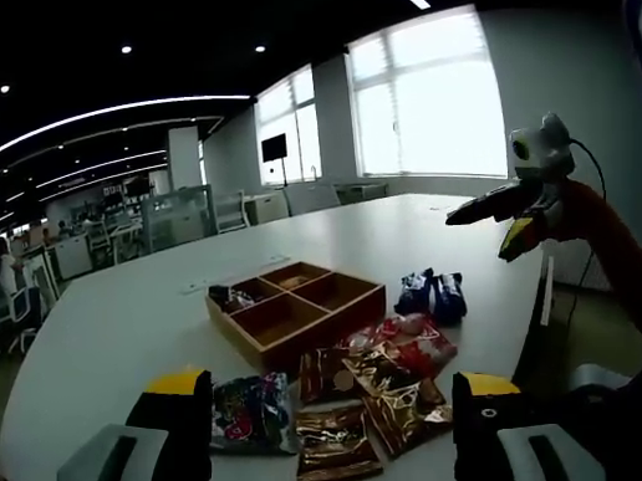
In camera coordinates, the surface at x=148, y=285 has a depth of 0.58 meters.
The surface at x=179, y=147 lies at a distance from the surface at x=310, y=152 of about 3.23 meters.
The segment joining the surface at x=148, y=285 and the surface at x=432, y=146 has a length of 2.52 meters.
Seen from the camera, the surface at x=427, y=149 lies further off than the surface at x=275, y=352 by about 2.08 meters.
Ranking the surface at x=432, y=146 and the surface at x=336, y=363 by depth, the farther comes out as the surface at x=432, y=146.
